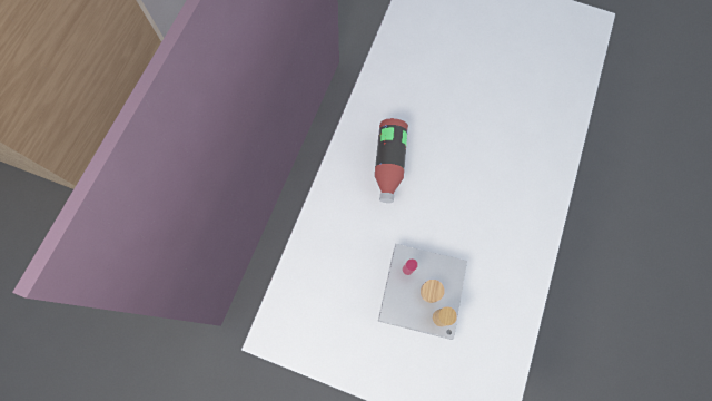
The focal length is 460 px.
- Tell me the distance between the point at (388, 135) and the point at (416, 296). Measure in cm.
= 33.6
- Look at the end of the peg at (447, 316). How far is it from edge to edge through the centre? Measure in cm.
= 3.3
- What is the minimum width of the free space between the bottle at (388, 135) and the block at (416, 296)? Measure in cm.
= 8.9
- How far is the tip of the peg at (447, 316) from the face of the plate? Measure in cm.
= 6.3
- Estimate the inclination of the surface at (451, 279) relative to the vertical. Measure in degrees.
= 90
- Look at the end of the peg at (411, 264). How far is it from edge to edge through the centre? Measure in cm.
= 2.2
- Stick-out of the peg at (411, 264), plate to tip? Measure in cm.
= 5.8
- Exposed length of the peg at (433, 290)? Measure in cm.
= 2.7
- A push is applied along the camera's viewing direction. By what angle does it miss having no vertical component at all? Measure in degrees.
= 73
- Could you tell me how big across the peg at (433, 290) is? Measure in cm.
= 4.2
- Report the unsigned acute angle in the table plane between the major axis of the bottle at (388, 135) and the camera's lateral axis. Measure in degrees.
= 84
